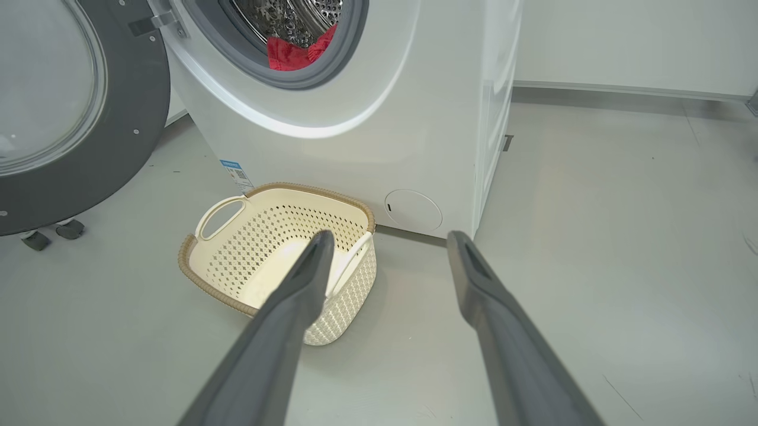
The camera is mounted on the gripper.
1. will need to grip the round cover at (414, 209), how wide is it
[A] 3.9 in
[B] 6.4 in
A
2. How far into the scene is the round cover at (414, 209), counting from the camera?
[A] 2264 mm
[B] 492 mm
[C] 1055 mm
B
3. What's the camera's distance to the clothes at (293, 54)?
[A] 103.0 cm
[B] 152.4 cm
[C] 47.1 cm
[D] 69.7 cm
C
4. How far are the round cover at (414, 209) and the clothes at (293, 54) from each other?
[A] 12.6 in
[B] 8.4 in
A
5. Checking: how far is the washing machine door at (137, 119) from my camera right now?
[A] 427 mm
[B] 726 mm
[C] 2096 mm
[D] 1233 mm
A
